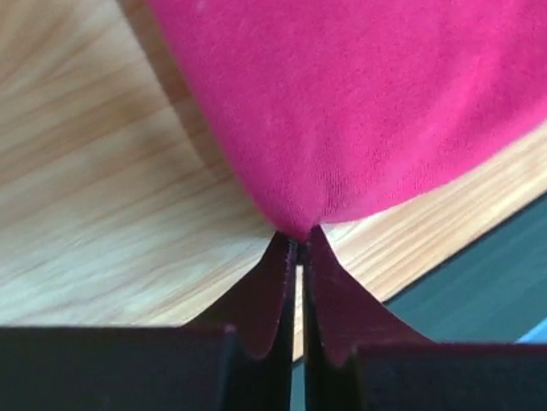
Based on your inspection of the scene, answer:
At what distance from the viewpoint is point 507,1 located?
0.135 meters

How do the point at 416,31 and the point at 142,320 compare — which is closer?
the point at 416,31

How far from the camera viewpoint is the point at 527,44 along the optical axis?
147mm

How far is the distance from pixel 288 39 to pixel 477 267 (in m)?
0.157

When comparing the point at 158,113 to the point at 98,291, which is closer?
the point at 158,113

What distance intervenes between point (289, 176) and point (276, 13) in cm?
4.2

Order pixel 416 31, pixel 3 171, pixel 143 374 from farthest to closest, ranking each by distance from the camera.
pixel 416 31 > pixel 3 171 > pixel 143 374

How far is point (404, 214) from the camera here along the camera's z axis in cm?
17.7

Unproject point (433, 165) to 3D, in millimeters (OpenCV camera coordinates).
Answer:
(50, -13, 158)

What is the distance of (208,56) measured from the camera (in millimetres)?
104

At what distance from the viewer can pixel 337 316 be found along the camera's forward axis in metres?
0.083

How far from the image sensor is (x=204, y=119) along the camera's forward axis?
11.6 centimetres

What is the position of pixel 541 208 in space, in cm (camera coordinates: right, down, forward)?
(11.9, 0.2, 22.3)

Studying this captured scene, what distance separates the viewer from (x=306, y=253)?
11.9 cm

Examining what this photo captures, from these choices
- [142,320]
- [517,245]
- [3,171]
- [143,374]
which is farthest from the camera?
[517,245]

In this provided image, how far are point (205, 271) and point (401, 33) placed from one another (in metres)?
0.082

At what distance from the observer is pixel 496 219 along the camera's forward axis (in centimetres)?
21.2

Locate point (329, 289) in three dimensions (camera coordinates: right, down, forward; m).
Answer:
(0.010, 0.015, 0.096)

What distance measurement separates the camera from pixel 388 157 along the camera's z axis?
143 millimetres

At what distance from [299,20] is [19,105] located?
0.058 meters

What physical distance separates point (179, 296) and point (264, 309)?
65 millimetres

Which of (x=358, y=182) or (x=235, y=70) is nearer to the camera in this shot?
(x=235, y=70)
